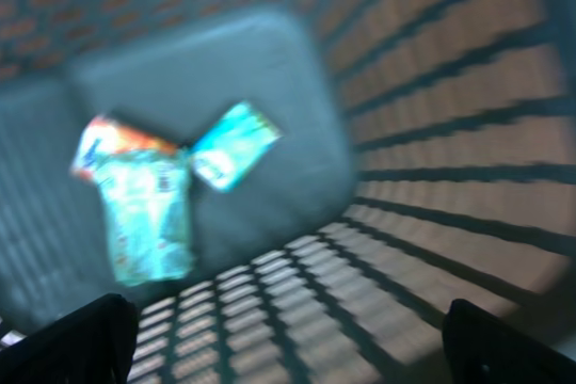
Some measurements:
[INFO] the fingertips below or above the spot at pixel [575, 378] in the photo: Above.
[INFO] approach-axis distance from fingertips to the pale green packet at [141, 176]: 20.7 centimetres.
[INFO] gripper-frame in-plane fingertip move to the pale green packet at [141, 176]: Left by 12.7 centimetres / down by 4.8 centimetres.
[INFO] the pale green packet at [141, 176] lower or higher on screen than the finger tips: Higher.
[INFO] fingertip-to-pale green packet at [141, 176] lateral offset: Left by 12.7 centimetres.
